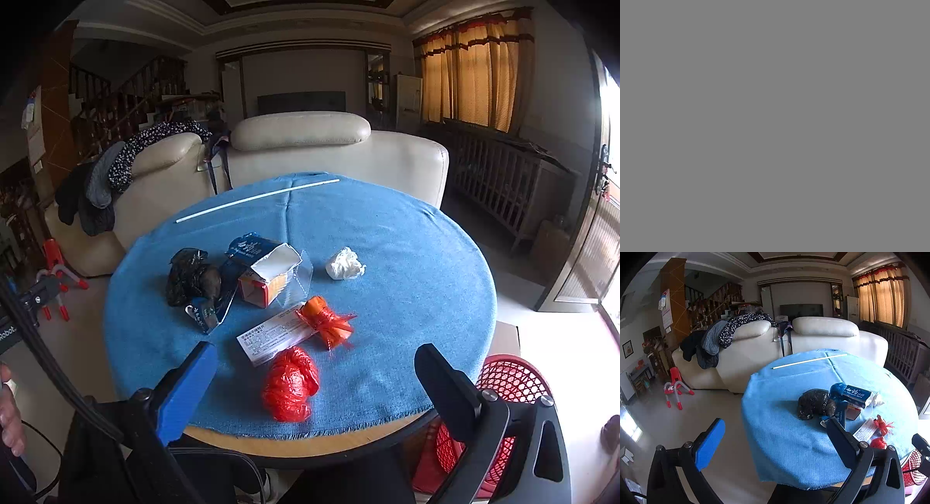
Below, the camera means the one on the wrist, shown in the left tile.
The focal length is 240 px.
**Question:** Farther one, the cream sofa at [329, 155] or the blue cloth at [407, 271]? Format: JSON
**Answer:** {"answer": "cream sofa"}

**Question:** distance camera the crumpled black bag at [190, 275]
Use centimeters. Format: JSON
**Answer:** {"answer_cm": 34.0}

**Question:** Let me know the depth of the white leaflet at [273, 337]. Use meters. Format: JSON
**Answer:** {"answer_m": 0.289}

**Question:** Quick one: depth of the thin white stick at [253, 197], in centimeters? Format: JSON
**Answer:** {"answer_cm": 71.3}

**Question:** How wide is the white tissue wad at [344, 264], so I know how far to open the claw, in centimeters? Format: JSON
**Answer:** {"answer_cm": 5.5}

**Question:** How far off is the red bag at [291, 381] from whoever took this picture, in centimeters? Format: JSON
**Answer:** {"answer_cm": 21.6}

